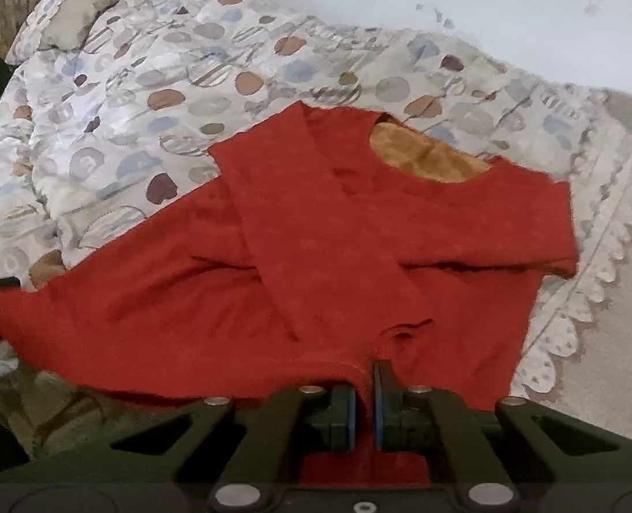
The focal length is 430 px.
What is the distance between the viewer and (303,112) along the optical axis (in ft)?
1.908

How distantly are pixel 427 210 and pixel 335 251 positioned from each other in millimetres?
140

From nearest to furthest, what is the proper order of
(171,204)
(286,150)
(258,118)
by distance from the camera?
(171,204) < (286,150) < (258,118)

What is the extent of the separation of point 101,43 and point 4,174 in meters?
0.481

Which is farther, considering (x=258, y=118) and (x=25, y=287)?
(x=258, y=118)

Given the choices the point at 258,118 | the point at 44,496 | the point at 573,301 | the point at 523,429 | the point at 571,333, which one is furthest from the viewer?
the point at 258,118

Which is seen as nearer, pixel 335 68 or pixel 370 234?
pixel 370 234

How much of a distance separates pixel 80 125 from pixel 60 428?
0.605 m

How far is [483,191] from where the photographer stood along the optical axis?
0.482 metres

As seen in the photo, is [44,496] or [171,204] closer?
[44,496]

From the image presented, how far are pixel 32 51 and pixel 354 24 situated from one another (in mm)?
1207

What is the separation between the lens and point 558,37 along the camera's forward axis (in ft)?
3.794

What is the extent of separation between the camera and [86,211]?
0.445m

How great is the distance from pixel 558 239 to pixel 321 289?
0.258 m

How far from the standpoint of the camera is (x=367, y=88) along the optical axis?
0.690m

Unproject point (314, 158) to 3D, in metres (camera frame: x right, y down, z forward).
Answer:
(-0.003, -0.111, 0.483)

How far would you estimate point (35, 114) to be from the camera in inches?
29.02

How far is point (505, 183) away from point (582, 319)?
216 mm

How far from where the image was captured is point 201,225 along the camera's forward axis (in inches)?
15.48

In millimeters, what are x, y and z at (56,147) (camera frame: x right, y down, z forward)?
(-443, -183, 620)

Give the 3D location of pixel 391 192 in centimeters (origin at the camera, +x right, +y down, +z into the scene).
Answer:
(8.1, -7.1, 46.4)

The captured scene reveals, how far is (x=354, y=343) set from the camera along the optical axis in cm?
28.2

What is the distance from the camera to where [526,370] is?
0.290 metres
